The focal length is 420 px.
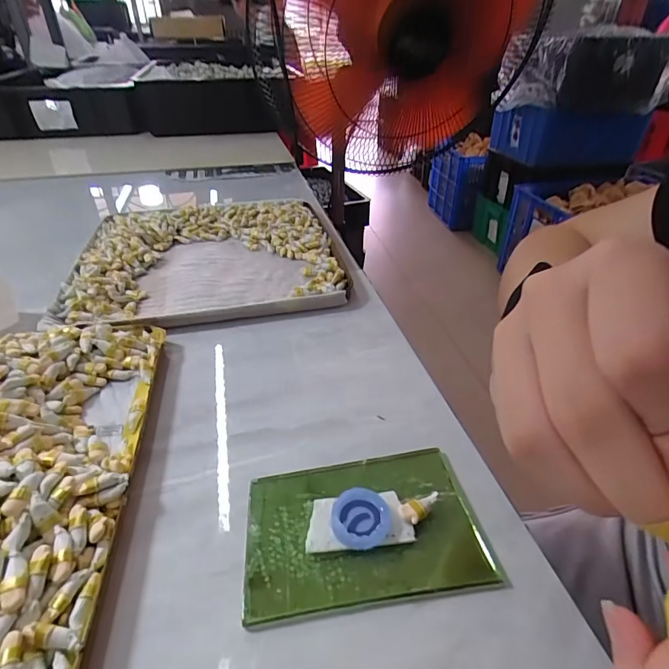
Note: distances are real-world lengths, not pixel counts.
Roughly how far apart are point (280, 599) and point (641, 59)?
202.4 cm

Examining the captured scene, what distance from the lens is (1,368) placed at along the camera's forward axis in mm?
242

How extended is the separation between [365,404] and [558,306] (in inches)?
5.91

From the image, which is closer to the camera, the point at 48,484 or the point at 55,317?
the point at 48,484

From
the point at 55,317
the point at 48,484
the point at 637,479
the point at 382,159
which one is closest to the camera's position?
the point at 637,479

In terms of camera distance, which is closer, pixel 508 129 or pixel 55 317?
pixel 55 317

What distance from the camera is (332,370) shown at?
283 mm

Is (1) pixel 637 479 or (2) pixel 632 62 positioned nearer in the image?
(1) pixel 637 479

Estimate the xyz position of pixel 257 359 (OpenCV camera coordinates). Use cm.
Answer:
(-5.5, 1.8, 29.6)

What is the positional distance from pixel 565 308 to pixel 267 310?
24.1 centimetres

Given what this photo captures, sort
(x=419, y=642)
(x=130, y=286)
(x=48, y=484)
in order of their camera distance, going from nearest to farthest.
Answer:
(x=419, y=642), (x=48, y=484), (x=130, y=286)

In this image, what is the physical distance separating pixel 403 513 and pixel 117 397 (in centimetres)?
18.6

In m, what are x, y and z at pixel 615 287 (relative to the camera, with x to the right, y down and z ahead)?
(0.077, -0.013, 0.114)

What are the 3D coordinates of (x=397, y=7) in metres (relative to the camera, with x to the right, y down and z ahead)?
(0.089, -0.459, 0.587)

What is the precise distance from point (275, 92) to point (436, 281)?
4.268 ft

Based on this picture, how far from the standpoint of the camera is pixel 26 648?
0.480ft

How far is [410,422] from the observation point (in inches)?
9.71

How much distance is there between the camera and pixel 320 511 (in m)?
0.195

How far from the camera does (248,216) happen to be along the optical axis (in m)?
0.473

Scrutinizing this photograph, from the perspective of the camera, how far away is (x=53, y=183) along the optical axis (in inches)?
24.10

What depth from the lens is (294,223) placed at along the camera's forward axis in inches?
17.96

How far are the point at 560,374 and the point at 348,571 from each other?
121mm

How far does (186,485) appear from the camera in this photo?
21.4cm
